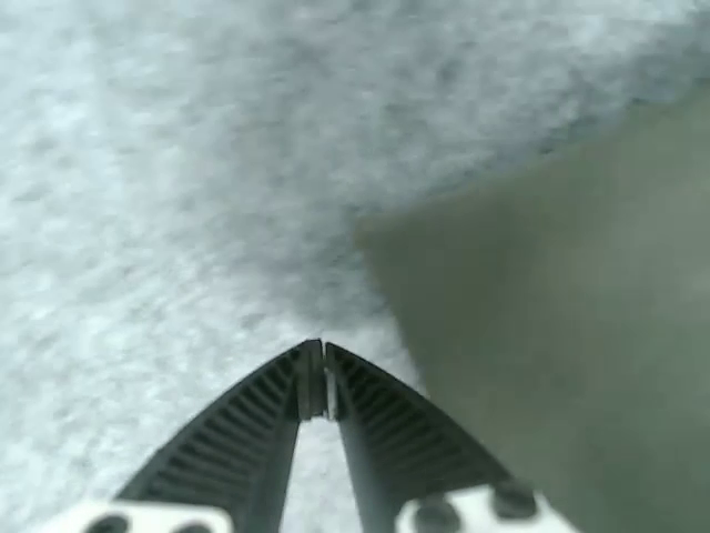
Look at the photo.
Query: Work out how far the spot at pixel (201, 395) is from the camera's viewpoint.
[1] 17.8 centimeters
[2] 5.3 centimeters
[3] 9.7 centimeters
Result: [1]
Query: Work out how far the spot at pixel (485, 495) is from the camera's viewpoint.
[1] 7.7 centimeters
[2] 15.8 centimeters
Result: [1]
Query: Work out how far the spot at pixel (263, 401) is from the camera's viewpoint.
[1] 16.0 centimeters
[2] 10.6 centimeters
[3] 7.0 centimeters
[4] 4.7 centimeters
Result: [2]
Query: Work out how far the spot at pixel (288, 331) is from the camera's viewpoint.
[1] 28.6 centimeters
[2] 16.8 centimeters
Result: [2]
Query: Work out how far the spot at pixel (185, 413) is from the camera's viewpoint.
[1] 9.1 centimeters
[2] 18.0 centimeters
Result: [2]
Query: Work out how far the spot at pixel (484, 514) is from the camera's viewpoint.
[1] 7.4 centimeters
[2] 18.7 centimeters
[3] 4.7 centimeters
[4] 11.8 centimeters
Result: [1]
